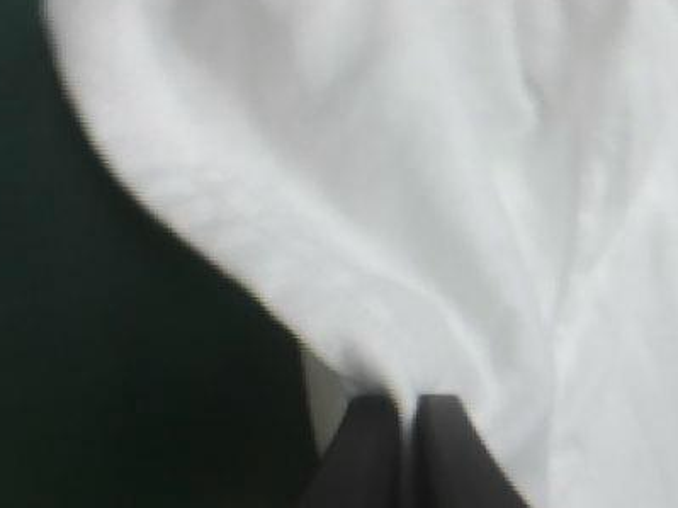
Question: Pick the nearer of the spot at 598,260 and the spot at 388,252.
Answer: spot at 388,252

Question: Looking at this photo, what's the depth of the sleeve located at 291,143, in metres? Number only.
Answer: 0.184

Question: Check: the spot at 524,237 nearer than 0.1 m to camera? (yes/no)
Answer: No

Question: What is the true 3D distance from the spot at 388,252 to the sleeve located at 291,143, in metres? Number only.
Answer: 0.032

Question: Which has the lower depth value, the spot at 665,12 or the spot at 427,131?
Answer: spot at 427,131

